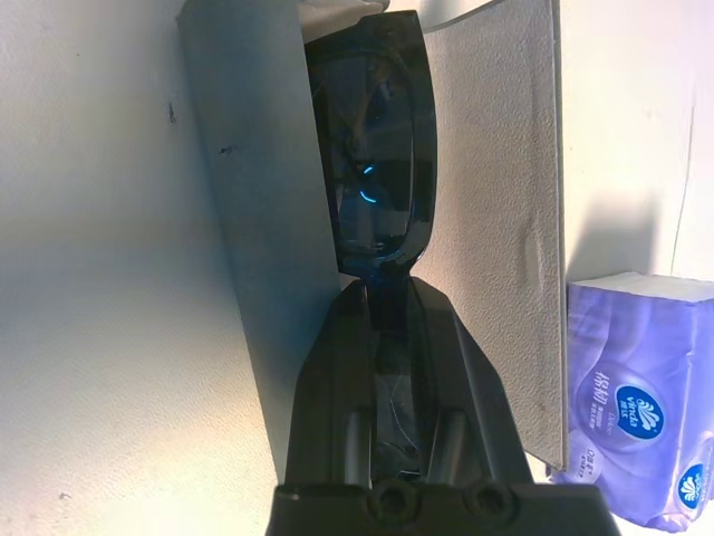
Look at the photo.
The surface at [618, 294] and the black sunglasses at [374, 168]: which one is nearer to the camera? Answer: black sunglasses at [374, 168]
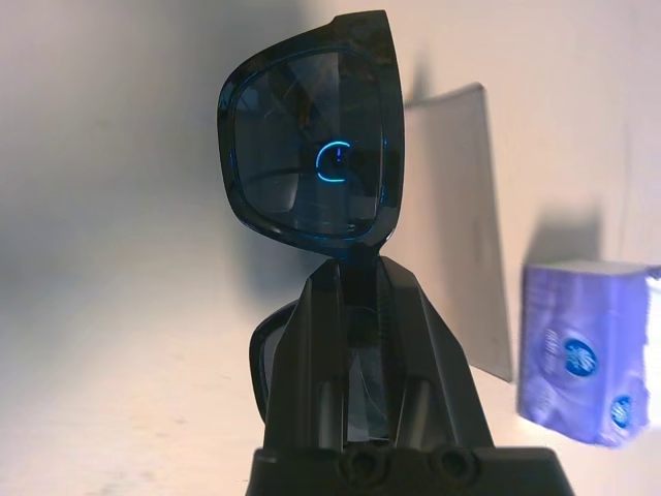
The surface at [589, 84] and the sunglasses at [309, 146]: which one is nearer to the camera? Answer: sunglasses at [309, 146]
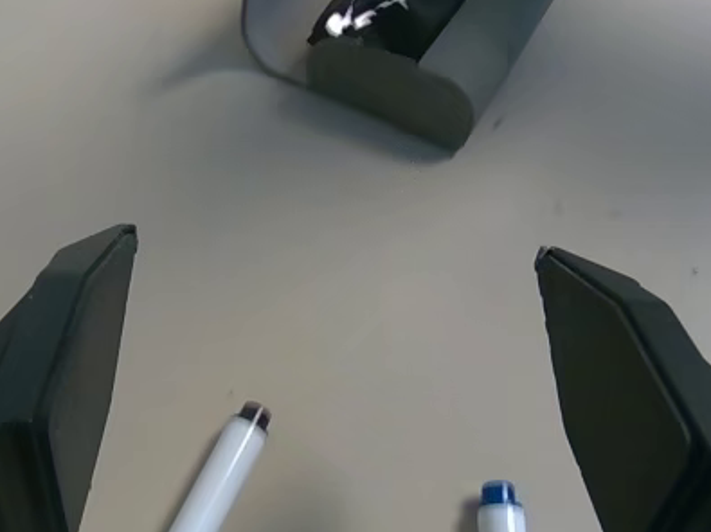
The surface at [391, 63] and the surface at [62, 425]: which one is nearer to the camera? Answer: surface at [62, 425]
